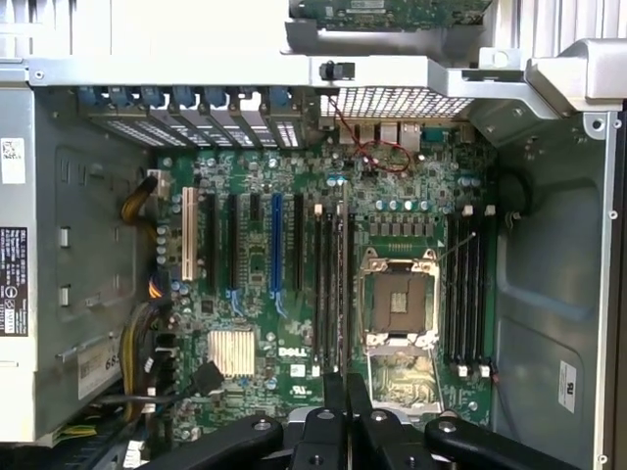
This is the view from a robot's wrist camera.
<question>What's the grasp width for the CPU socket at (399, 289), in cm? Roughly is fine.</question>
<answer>8 cm.</answer>
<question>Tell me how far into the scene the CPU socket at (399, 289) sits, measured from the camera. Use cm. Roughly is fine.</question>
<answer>37 cm.</answer>
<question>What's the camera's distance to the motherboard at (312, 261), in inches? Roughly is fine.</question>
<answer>14 in.</answer>
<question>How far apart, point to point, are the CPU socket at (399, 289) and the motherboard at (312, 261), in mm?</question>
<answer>87 mm.</answer>
